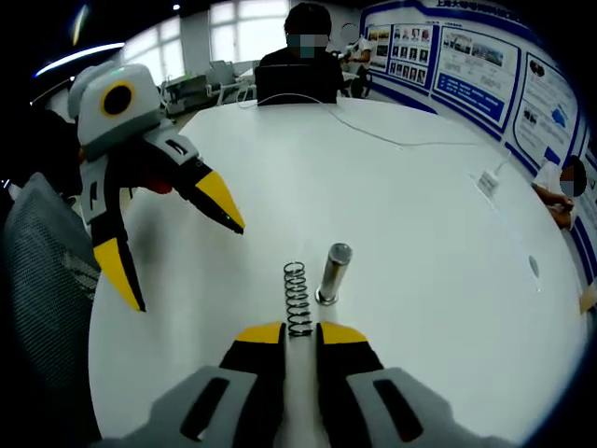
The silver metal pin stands 5.9 centimetres high.
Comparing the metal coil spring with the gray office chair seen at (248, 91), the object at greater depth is the gray office chair.
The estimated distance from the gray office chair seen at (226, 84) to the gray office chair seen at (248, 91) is 28.0 centimetres.
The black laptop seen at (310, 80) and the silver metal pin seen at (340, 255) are 52.8 centimetres apart.
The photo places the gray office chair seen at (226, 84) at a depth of 150.7 centimetres.
